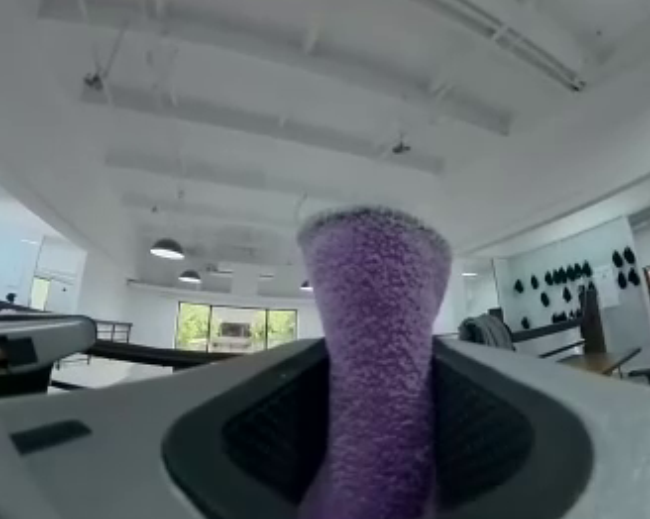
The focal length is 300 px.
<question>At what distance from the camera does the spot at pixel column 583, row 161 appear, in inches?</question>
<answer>Around 92.7 in.</answer>
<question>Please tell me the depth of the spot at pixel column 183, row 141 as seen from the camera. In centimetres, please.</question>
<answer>Maybe 423.8 cm.</answer>
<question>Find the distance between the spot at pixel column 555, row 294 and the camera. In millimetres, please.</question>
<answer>Estimated at 4517 mm.</answer>
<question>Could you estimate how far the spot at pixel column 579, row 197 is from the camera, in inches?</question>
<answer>It's roughly 96.2 in from the lens.</answer>
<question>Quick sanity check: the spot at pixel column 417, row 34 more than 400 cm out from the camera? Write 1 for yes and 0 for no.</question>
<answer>0</answer>
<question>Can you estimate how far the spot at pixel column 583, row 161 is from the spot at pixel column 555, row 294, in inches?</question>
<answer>I'd say 121.6 in.</answer>
